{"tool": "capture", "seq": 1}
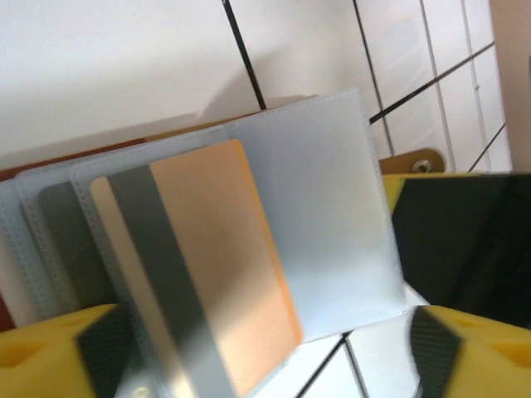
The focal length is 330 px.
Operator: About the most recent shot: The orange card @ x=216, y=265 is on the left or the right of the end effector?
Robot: Left
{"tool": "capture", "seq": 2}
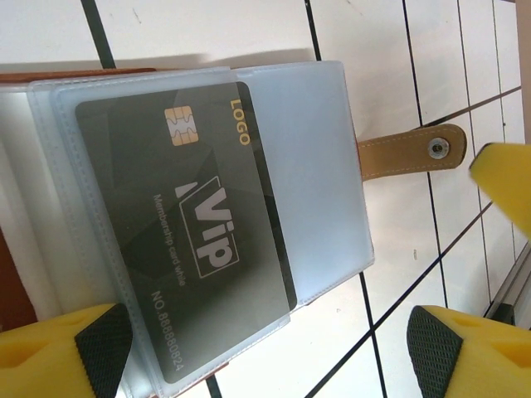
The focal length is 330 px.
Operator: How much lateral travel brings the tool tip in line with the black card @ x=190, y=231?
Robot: Left: 0.9in
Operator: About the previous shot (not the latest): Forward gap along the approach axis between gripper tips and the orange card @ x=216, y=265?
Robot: Approx. 0.6in
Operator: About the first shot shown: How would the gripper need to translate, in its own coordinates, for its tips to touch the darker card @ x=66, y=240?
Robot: Left: 2.1in, up: 1.0in, forward: 0.1in
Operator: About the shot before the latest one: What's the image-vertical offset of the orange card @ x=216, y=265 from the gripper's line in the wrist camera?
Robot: Up: 0.3in
